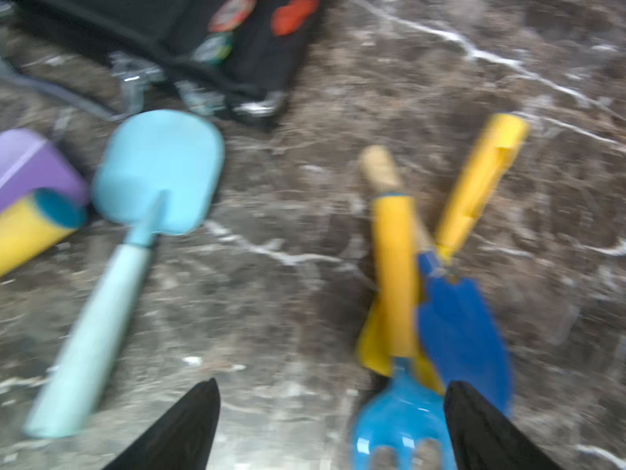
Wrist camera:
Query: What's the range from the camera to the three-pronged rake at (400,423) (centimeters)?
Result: approximately 16.9 cm
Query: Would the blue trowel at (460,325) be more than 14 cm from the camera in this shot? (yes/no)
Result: yes
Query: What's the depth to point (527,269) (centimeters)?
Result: approximately 22.0 cm
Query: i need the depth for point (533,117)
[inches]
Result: approximately 10.2 in
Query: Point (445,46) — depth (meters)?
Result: approximately 0.270 m
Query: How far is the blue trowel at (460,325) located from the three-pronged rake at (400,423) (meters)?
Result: approximately 0.076 m
